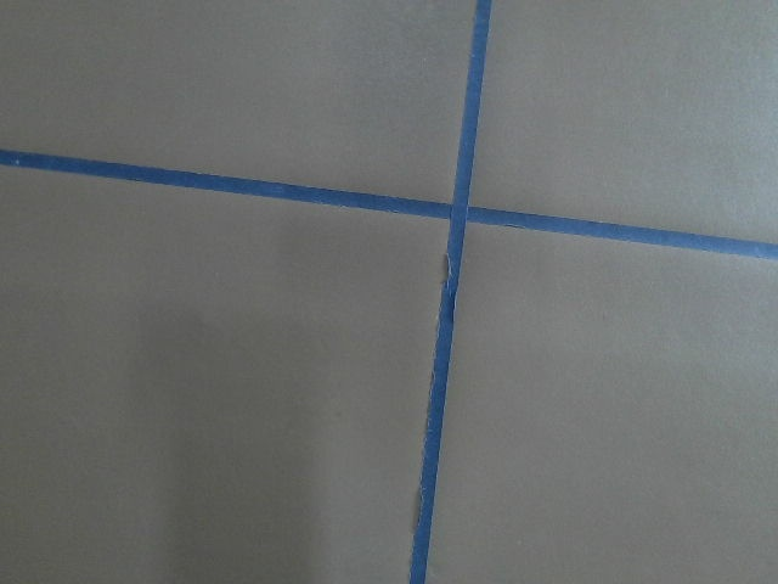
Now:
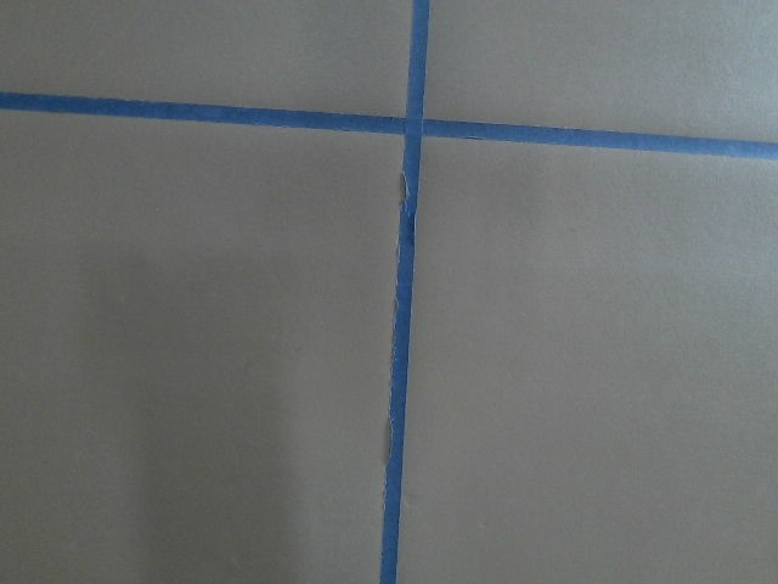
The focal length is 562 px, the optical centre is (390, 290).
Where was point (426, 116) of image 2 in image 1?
[471, 203]
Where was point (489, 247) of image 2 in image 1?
[524, 328]
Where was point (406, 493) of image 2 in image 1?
[432, 563]
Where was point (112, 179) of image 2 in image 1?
[178, 244]
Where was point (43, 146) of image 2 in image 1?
[118, 210]
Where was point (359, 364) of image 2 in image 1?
[394, 432]
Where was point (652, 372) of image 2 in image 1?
[676, 459]
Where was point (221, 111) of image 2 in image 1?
[284, 188]
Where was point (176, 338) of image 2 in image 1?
[224, 396]
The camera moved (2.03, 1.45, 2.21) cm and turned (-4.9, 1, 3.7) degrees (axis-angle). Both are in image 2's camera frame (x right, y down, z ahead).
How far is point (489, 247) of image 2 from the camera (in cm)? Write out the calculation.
Same point in image 1: (524, 328)
Lens distortion: small
With the camera's turn undone = (524, 328) rotated by (4.9, -1, -3.7) degrees = (514, 271)
Parallax in x = 514 - 489 = 25 px
Pixels from centre = 514 - 390 = 124 px
Depth = (focal length × move right - pixels from centre × move ahead) / parallax = (562 × 2.03 - 124 × 2.21) / 25 = (1140.86 - 274.04) / 25 = 866.82 / 25 = 34.7 cm
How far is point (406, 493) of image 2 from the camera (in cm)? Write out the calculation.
Same point in image 1: (432, 563)
Lens distortion: small
With the camera's turn undone = (432, 563) rotated by (4.9, -1, -3.7) degrees = (436, 503)
Parallax in x = 436 - 406 = 30 px
Pixels from centre = 436 - 390 = 46 px
Depth = (focal length × move right - pixels from centre × move ahead) / parallax = (562 × 2.03 - 46 × 2.21) / 30 = (1140.86 - 101.66) / 30 = 1039.2 / 30 = 34.6 cm
